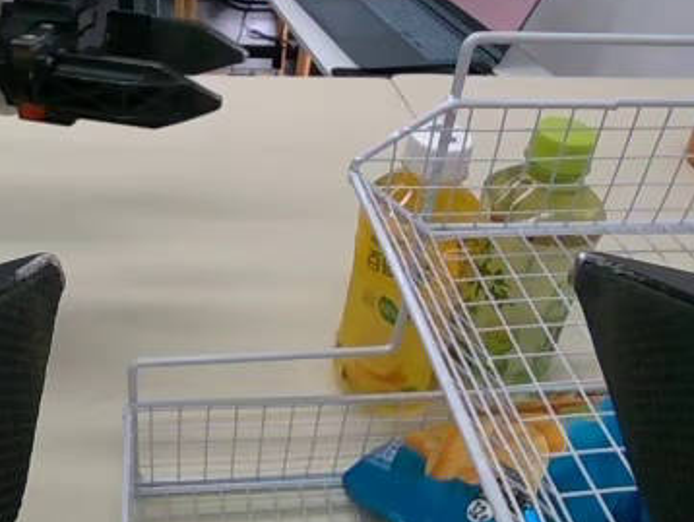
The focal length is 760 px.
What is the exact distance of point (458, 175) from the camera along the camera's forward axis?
0.35 m

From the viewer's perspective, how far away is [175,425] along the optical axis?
40.7cm

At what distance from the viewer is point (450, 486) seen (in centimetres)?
32.5

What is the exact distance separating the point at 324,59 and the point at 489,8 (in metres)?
0.27

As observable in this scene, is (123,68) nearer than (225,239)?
Yes

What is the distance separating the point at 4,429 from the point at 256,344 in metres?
0.38

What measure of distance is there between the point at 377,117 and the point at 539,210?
13.77 inches

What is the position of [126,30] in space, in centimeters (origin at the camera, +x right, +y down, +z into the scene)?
(-11.9, -12.4, 39.1)

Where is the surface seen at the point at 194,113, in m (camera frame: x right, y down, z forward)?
(-0.073, -0.069, 0.351)

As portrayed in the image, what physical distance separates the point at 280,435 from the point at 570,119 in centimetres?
22.2

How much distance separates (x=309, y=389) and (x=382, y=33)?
763mm

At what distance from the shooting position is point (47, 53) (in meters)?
0.34

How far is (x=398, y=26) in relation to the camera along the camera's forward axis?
3.642ft

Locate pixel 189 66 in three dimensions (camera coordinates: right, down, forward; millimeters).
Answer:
(-89, -109, 414)

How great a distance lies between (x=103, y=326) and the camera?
450 millimetres

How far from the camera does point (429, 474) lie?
1.107 ft

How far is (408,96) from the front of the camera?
770 mm

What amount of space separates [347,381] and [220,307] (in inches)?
3.90

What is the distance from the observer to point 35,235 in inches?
20.07
